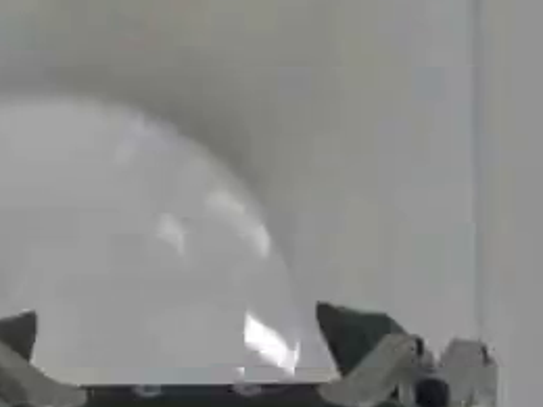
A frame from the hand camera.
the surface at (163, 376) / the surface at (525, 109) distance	337 millimetres
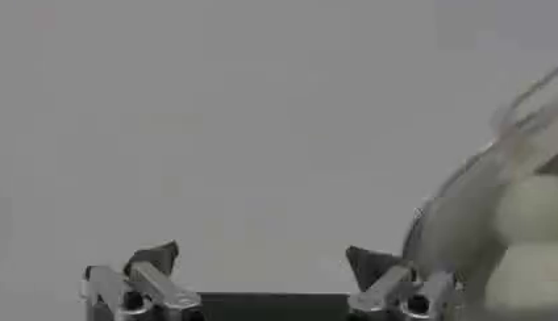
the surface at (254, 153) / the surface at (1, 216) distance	343 millimetres
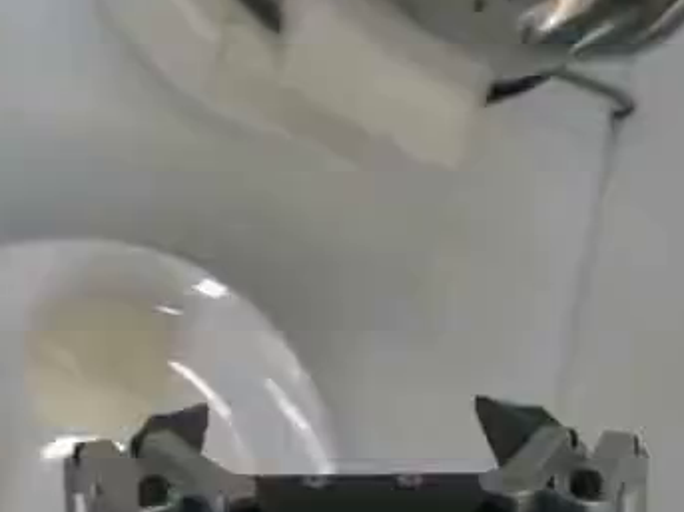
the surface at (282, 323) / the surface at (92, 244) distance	133 millimetres
